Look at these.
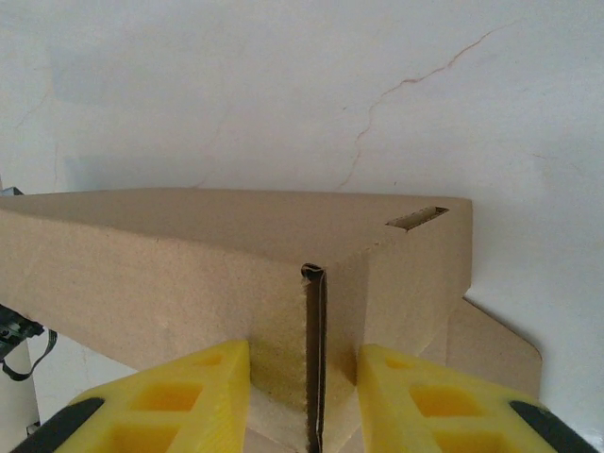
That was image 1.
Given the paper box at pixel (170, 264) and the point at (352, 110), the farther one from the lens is the point at (352, 110).
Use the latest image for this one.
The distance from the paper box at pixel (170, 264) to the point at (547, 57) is 19.3 cm.
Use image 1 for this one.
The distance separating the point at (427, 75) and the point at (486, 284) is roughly 12.1 cm.
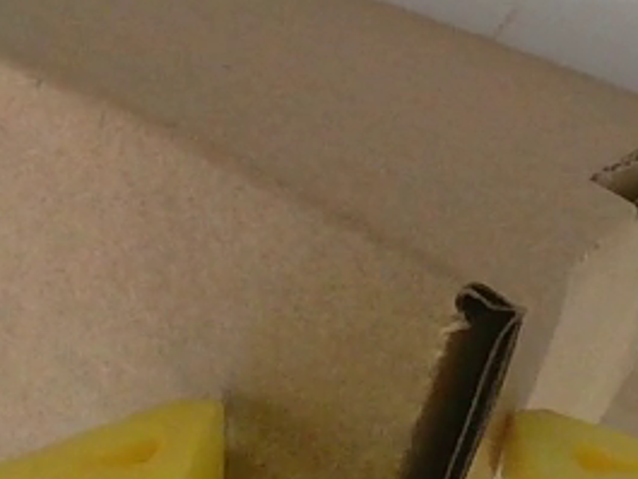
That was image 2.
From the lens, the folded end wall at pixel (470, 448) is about 8.8 cm away.
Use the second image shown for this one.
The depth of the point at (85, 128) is 10.1 cm.
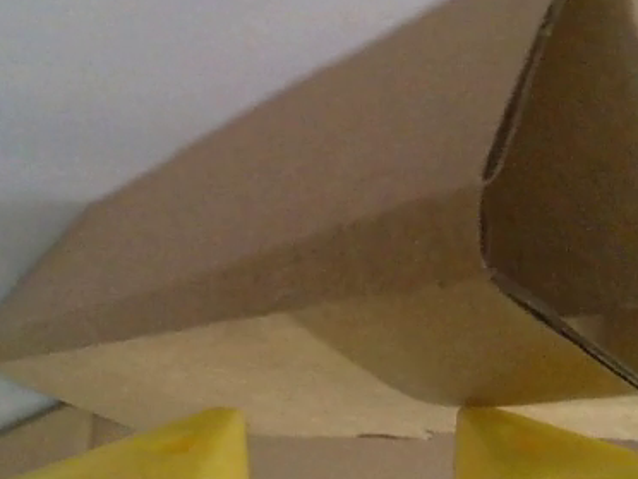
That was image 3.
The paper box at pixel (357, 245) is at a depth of 7.1 cm.
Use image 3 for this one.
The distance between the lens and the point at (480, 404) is 9.5 cm.
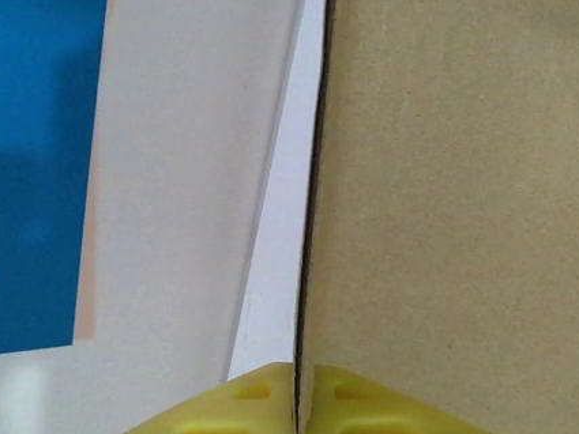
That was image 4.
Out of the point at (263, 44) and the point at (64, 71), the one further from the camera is the point at (263, 44).
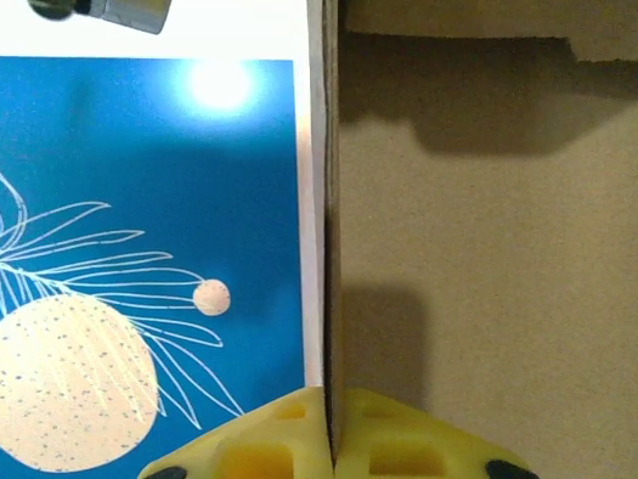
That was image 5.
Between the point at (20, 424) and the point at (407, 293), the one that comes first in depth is the point at (407, 293).
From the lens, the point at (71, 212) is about 44.5 cm away.
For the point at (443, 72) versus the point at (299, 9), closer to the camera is the point at (443, 72).
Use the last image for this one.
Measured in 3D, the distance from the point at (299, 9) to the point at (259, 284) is 27.0 cm.
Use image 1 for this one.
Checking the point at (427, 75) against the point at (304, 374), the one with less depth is the point at (304, 374).
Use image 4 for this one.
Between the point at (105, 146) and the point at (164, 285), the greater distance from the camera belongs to the point at (164, 285).
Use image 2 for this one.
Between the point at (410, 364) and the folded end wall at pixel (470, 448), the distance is 1.1 cm.
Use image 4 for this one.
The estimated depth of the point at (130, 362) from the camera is 46.9 cm.
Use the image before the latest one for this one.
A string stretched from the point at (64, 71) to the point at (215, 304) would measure 23.8 cm.
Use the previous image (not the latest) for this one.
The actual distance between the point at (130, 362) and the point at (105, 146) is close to 19.6 cm.
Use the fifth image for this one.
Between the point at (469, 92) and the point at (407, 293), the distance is 5.4 cm.
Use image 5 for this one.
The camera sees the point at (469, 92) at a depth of 12.1 cm.
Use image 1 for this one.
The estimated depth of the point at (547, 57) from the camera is 17.5 cm.
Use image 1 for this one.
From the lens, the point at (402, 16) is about 20.9 cm away.
